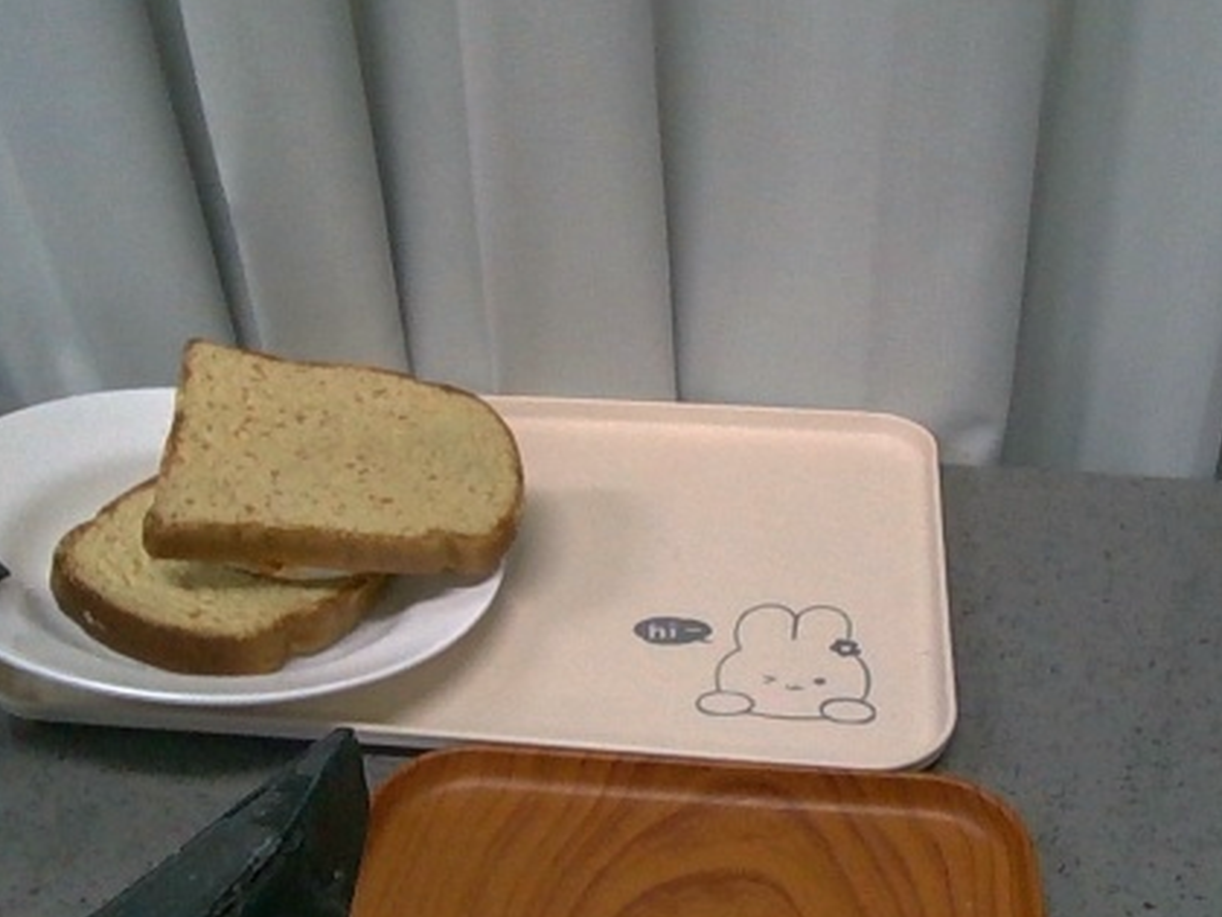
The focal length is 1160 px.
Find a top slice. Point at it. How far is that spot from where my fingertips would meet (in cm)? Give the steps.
Where the fingertips would meet: at (816, 757), depth ≈ 10.0 cm
Top slice: at (301, 467), depth ≈ 45.8 cm
Ahead = object depth − fingertip depth = 45.8 − 10.0 = 35.8 cm
Right of the fingertips ≈ -17.6 cm
Down from the fingertips ≈ -3.4 cm
Distance = √(ahead² + right² + down²) = √(35.8² + (-17.6)² + (-3.4)²) = 40.0 cm
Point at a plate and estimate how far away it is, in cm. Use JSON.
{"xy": [4, 490], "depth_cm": 49.6}
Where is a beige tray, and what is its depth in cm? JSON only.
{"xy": [720, 592], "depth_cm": 51.8}
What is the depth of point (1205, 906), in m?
0.372
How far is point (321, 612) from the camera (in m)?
0.443
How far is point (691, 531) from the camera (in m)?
0.558
